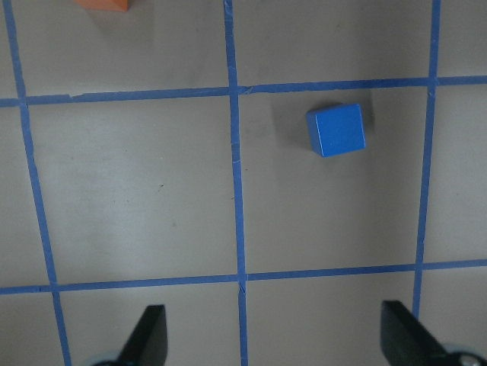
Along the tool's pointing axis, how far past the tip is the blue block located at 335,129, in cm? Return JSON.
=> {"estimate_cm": 23.2}
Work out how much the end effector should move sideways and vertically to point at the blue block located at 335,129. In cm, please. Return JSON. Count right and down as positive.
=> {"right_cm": 8.5, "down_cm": -9.0}
